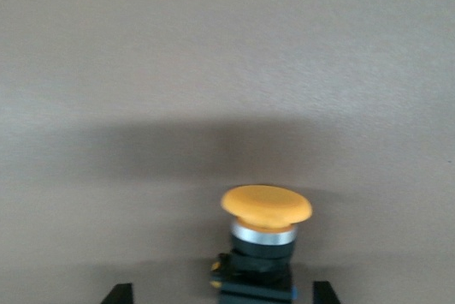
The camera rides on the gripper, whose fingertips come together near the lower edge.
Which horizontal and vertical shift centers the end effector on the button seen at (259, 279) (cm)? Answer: 1.7 cm right, 1.4 cm up
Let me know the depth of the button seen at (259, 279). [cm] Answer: around 14.4 cm
